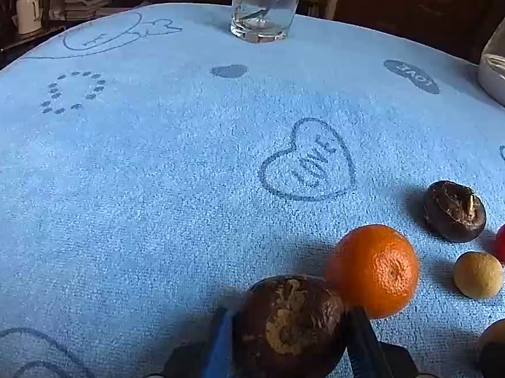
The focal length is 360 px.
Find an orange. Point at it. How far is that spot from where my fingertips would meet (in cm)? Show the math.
Where the fingertips would meet: pixel (289, 317), depth ~ 13.1 cm
Orange: pixel (373, 270), depth ~ 13.3 cm
Ahead = object depth - fingertip depth = 13.3 - 13.1 = 0.2 cm
Right of the fingertips ~ 3.2 cm
Down from the fingertips ~ -1.7 cm
Distance = sqrt(ahead**2 + right**2 + down**2) = sqrt(0.2**2 + 3.2**2 + (-1.7)**2) = 3.6 cm
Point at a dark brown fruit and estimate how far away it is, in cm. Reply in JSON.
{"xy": [289, 333], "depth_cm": 11.4}
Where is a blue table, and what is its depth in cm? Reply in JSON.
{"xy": [120, 202], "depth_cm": 16.6}
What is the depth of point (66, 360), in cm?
11.0
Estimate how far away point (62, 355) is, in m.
0.111
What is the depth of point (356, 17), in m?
1.713
